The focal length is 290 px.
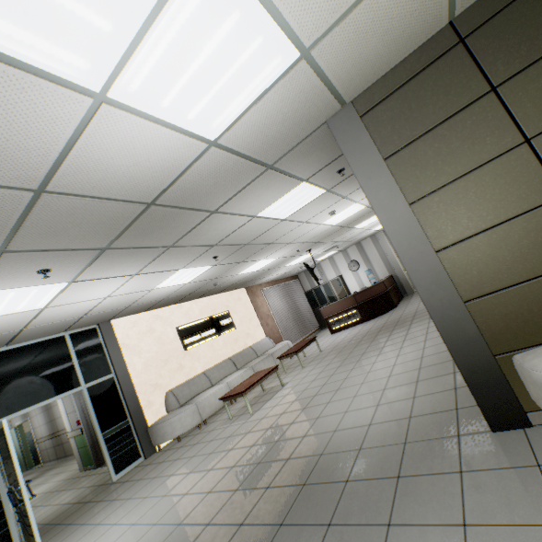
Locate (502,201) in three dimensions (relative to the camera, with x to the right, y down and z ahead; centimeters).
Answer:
(189, -57, 242)

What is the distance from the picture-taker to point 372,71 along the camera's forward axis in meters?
2.63

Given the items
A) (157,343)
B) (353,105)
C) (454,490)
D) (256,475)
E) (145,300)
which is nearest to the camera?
(454,490)

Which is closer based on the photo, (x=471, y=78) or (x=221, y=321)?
(x=471, y=78)

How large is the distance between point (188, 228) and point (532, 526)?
4.13 meters

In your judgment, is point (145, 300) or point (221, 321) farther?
point (221, 321)

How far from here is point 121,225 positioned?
3.25 m

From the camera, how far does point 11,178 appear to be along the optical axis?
201 cm

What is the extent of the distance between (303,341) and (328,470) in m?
6.85

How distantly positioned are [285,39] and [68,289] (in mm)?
4259

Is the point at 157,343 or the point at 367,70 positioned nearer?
the point at 367,70

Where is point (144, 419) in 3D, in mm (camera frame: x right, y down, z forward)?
(-2997, 3486, 6911)

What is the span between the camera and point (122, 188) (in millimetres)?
2637

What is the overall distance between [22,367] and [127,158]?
572cm

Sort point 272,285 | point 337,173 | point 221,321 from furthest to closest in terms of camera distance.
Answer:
1. point 272,285
2. point 221,321
3. point 337,173

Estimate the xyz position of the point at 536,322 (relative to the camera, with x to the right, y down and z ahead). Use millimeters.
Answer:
(2128, 413, 2393)

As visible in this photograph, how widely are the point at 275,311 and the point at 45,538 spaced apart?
31.4 ft

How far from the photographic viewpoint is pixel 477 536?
1789mm

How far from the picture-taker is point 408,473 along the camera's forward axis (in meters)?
2.55

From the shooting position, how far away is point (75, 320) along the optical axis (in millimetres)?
5991

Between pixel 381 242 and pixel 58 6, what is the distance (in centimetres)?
1442

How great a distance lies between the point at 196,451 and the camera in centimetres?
559

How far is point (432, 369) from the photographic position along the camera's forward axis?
445 cm
